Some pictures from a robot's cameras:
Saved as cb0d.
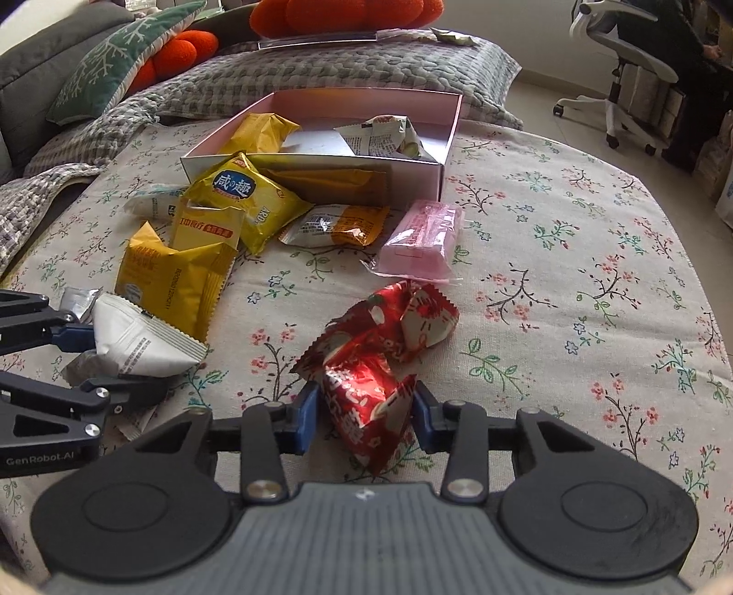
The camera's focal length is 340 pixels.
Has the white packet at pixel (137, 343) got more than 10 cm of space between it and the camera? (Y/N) Y
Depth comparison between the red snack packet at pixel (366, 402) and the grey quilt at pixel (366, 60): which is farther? Comparing the grey quilt at pixel (366, 60) and the red snack packet at pixel (366, 402), the more distant object is the grey quilt.
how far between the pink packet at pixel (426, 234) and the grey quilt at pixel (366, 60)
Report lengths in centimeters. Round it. Straight-line distance, the pink packet at pixel (426, 234) to the grey quilt at pixel (366, 60): 36 cm.
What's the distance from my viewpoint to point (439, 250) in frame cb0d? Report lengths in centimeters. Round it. The estimated depth of point (439, 250) in frame cb0d from the camera is 17 cm.
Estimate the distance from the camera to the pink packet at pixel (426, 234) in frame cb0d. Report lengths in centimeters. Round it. The pink packet at pixel (426, 234) in frame cb0d has a depth from the camera of 19 cm.
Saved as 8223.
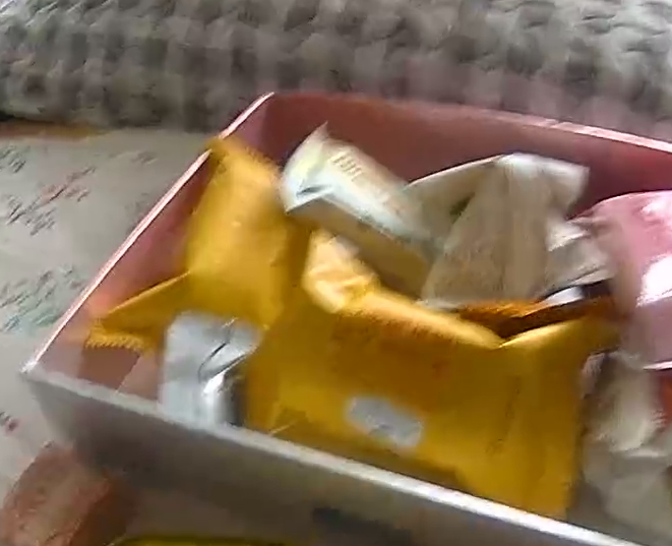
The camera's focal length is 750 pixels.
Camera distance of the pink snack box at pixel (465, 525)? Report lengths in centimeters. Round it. The scene depth at the pink snack box at pixel (465, 525) is 18 cm.
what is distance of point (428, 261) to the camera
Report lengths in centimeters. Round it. From the look of it, point (428, 261) is 28 cm from the camera.
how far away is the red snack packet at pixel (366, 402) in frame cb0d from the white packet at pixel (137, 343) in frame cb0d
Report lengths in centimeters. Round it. distance from the white packet at pixel (137, 343) in frame cb0d to the red snack packet at pixel (366, 402) in frame cb0d is roughly 12 cm
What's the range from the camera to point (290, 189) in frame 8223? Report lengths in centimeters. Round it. From where the picture was taken, point (290, 189) in frame 8223 is about 28 cm away.
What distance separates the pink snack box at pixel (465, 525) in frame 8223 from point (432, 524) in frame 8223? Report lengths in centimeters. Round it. The direct distance between the pink snack box at pixel (465, 525) in frame 8223 and point (432, 524) in frame 8223 works out to 1 cm.
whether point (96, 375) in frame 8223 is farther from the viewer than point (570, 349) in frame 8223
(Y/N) Y
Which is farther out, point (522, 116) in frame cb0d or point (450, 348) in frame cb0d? For point (522, 116) in frame cb0d versus point (450, 348) in frame cb0d, the deeper object is point (522, 116) in frame cb0d.
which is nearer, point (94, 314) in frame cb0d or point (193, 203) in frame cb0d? Of point (193, 203) in frame cb0d and point (94, 314) in frame cb0d, the one nearer the lens is point (94, 314) in frame cb0d.
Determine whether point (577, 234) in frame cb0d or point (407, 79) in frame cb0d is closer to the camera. Between point (577, 234) in frame cb0d and point (407, 79) in frame cb0d, the one closer to the camera is point (577, 234) in frame cb0d.
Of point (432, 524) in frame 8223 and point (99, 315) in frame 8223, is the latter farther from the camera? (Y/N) Y
